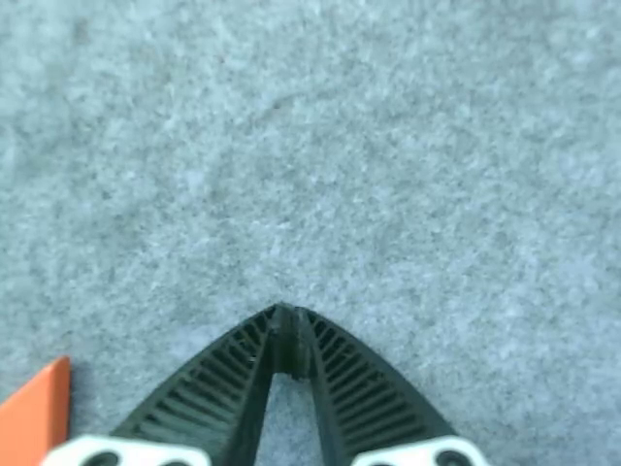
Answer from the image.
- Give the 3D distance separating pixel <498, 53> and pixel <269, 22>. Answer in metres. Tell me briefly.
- The estimated distance from pixel <269, 22> to pixel <498, 53> is 0.061 metres.
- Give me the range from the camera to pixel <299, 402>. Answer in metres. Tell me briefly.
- The distance from the camera to pixel <299, 402> is 0.122 metres.
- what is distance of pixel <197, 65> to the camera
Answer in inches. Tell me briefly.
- From the lens, pixel <197, 65> is about 4.6 inches away.
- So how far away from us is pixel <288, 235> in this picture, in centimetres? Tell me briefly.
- Relative to the camera, pixel <288, 235> sits at a depth of 12.0 centimetres.
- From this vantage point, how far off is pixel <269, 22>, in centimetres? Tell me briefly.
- Measured from the camera, pixel <269, 22> is 11.7 centimetres away.
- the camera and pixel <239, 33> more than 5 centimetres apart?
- Yes
